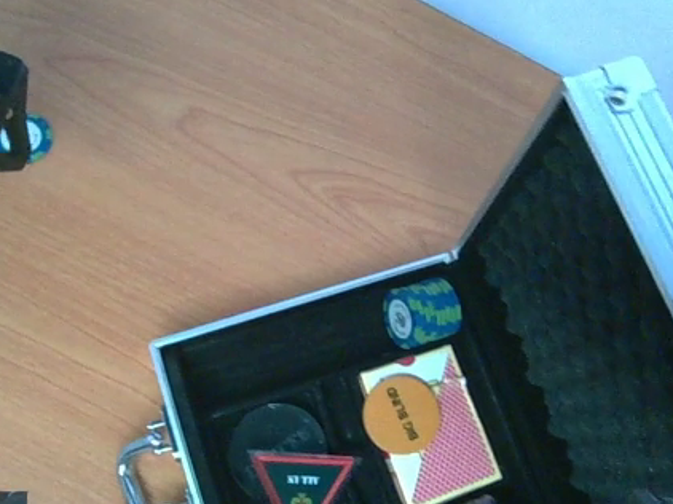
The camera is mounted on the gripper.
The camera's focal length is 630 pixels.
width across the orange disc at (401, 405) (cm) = 4.9
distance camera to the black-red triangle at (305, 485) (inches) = 14.9
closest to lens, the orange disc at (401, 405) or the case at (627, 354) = case
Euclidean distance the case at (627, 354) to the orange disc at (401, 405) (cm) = 15.2
